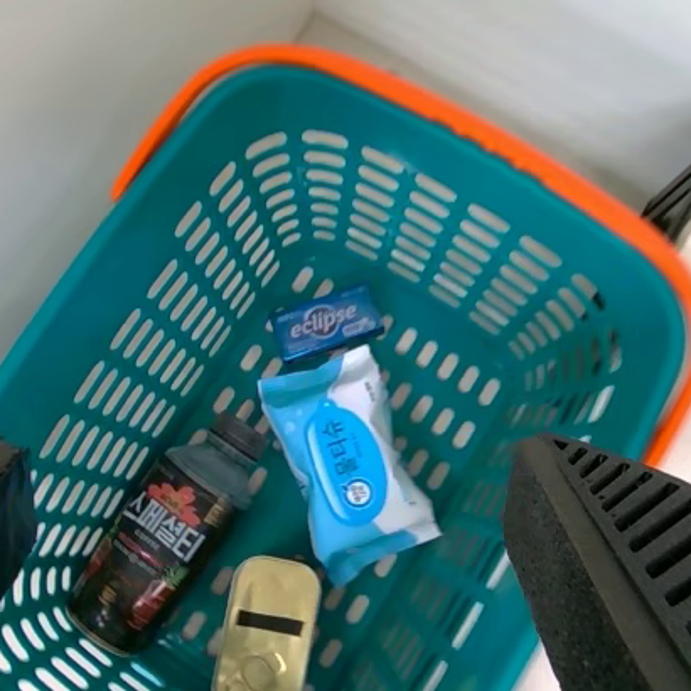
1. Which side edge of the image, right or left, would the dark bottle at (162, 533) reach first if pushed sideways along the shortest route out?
left
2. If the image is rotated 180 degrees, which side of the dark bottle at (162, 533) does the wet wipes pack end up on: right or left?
left
